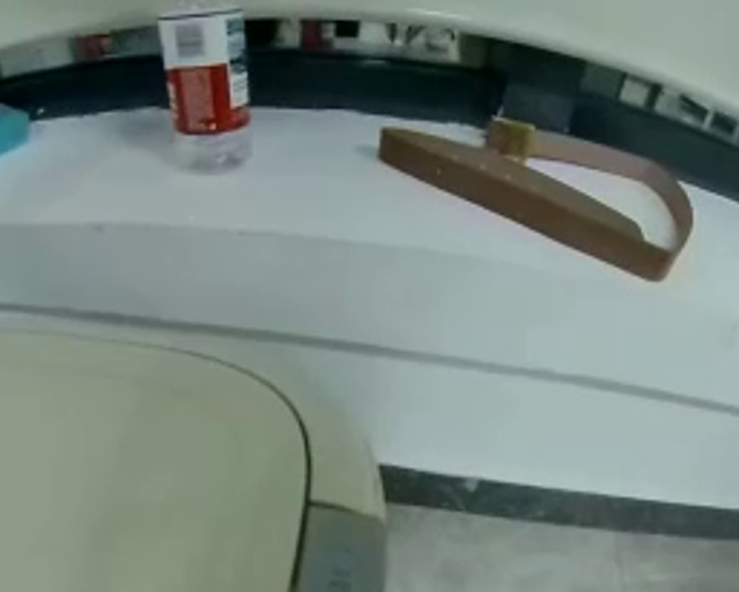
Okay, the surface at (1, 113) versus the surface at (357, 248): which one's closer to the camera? the surface at (357, 248)
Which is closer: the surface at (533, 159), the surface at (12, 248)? the surface at (12, 248)
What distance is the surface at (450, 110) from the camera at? approximately 52.7 cm
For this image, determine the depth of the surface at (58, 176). approximately 36.7 cm
